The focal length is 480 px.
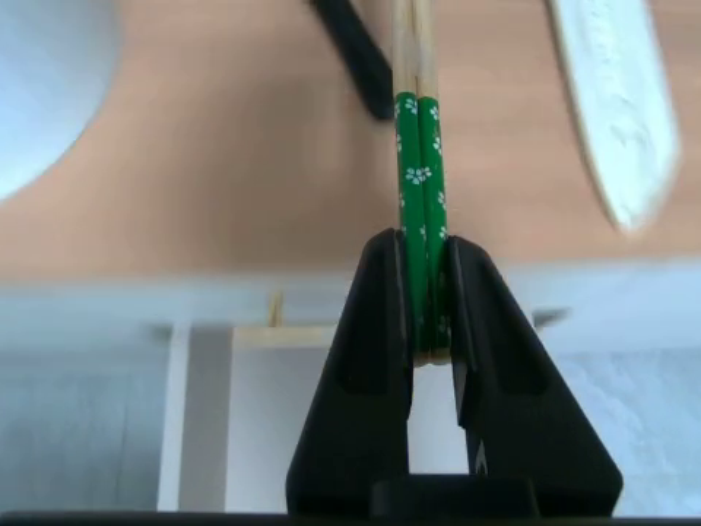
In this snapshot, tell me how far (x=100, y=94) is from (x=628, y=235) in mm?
266

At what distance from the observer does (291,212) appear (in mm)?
237

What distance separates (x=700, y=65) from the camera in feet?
0.84

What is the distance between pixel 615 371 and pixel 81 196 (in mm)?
980

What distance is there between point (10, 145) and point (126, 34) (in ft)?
0.29

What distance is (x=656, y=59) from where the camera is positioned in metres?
0.25

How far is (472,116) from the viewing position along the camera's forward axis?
0.815 ft

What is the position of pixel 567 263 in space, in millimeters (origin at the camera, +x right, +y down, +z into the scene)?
(109, 0, 231)

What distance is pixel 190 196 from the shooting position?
241mm

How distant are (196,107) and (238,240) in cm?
7.8

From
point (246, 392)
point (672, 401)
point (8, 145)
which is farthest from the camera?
point (672, 401)

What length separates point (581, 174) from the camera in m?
0.24

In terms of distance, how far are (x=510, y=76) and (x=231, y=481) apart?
0.52 metres

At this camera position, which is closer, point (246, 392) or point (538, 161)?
point (538, 161)

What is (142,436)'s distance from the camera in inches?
38.74

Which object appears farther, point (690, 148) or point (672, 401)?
point (672, 401)

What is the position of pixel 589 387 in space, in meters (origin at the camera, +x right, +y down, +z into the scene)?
(0.477, 0.250, 0.915)

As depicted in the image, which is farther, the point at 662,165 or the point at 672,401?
the point at 672,401

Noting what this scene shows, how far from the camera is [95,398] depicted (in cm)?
100.2

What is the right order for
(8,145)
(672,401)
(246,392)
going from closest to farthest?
1. (8,145)
2. (246,392)
3. (672,401)

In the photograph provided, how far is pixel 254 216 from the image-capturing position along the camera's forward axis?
237mm

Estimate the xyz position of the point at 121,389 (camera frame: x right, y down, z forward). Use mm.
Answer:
(-459, 256, 1001)

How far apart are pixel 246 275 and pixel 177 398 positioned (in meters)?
0.28
